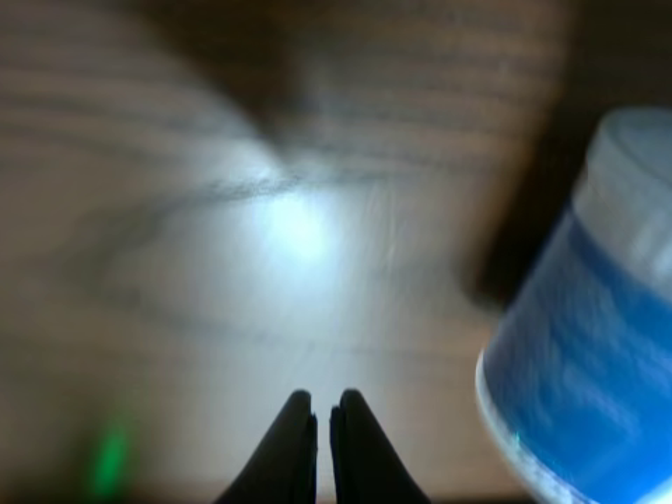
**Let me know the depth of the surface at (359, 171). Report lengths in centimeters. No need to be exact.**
12 cm

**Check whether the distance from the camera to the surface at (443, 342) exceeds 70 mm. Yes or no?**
yes

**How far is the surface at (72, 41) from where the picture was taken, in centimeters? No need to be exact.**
9 cm

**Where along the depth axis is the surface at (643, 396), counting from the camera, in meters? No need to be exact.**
0.10 m

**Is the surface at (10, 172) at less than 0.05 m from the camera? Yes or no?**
no

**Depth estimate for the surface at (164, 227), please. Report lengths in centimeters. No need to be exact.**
13 cm

